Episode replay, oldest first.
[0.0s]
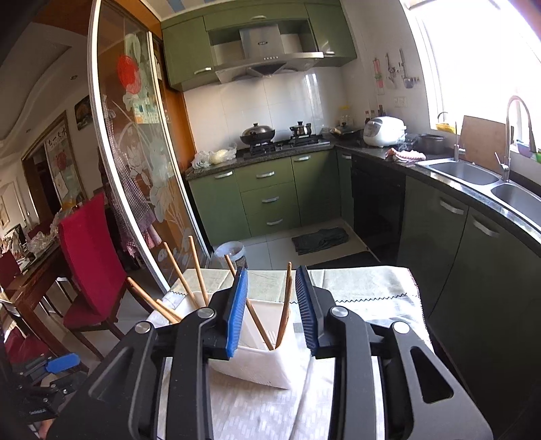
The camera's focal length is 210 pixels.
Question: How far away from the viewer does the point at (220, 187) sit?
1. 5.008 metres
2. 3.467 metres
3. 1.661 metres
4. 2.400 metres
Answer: 3

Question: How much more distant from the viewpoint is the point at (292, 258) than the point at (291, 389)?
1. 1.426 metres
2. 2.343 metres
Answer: 1

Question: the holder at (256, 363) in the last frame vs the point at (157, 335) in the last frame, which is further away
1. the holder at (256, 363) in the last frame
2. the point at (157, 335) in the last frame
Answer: 1

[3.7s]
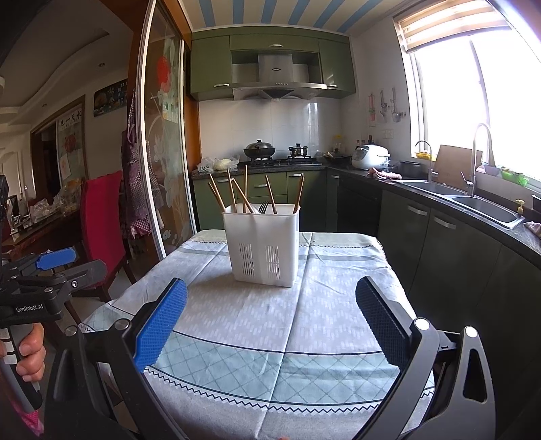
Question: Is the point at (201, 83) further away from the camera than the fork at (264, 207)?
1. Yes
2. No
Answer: 1

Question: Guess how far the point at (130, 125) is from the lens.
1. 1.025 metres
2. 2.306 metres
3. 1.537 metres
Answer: 1

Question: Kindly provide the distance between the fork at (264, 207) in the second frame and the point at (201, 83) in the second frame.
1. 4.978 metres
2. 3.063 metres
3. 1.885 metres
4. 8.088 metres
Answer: 3

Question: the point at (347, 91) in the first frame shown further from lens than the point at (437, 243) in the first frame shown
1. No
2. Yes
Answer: 2

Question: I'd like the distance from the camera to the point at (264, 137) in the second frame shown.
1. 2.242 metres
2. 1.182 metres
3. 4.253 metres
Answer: 1

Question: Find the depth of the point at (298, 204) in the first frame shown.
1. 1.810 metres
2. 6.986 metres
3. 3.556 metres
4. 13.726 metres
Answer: 1

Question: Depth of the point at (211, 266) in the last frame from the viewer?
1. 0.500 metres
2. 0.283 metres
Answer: 1

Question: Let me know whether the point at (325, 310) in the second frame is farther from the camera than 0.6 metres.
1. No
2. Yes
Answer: 1

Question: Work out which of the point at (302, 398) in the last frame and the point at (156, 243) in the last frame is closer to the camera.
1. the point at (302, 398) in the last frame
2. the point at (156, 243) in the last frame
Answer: 1

